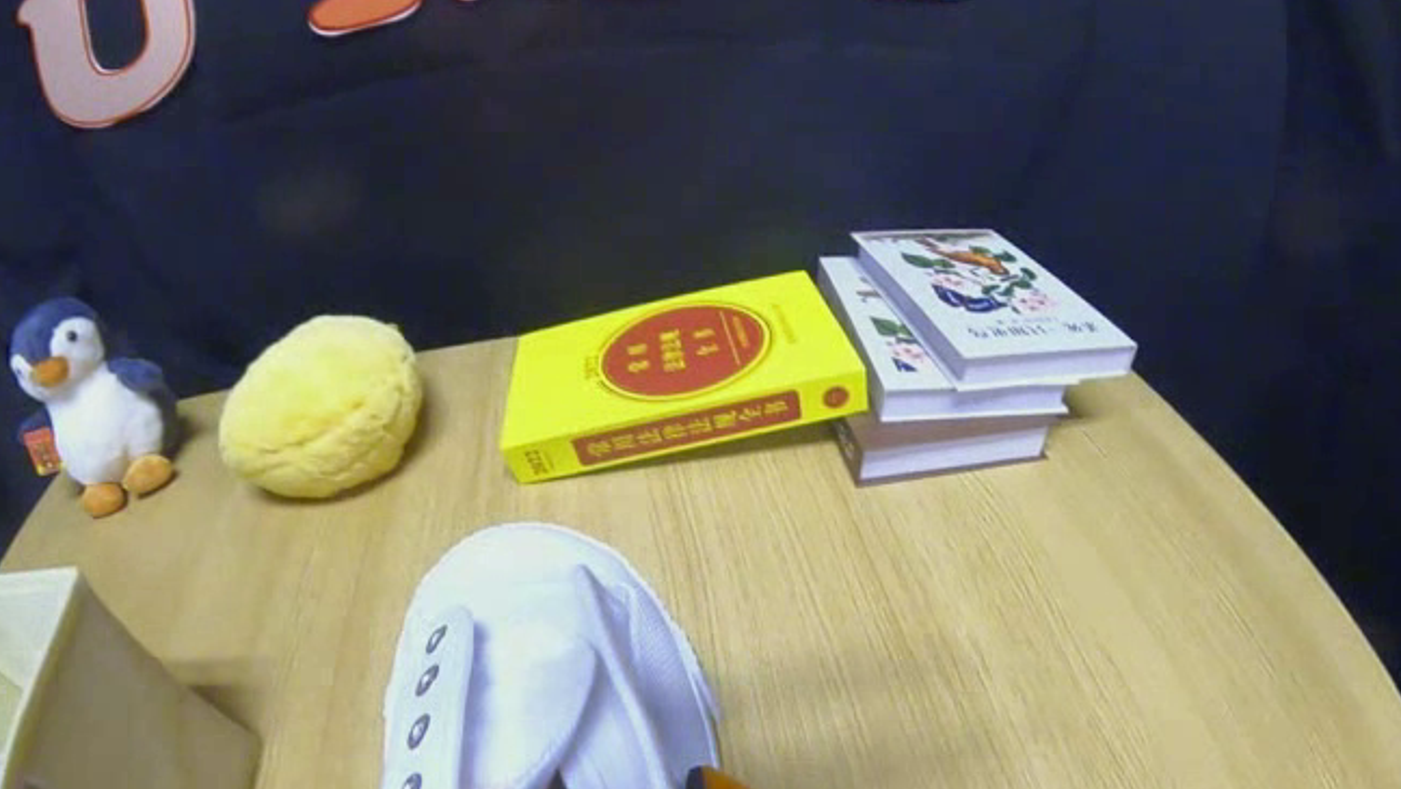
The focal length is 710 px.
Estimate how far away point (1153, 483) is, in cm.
42.3
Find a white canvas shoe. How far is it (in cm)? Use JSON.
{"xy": [530, 699], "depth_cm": 13.3}
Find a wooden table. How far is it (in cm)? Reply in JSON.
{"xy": [1058, 699], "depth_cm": 31.2}
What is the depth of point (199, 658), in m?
0.393
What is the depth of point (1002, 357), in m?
0.413
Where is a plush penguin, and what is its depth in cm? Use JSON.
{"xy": [89, 407], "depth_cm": 48.8}
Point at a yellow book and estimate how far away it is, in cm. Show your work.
Position in the image: (679, 377)
Opposite edges: (506, 410), (850, 337)
Size in the image = sqrt((850 - 506)^2 + (410 - 337)^2) = 352 px
Real size: about 25.2 cm
Distance = focal length * real size / size in the image = 710 * 25.2 / 352 = 50.8 cm
